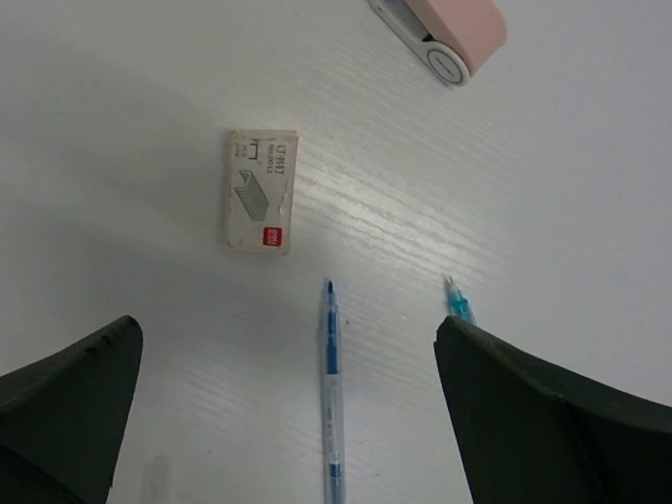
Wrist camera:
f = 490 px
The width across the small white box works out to three centimetres.
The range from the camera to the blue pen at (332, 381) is twenty-four centimetres.
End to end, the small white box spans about five centimetres.
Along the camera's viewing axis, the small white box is twenty-two centimetres out.
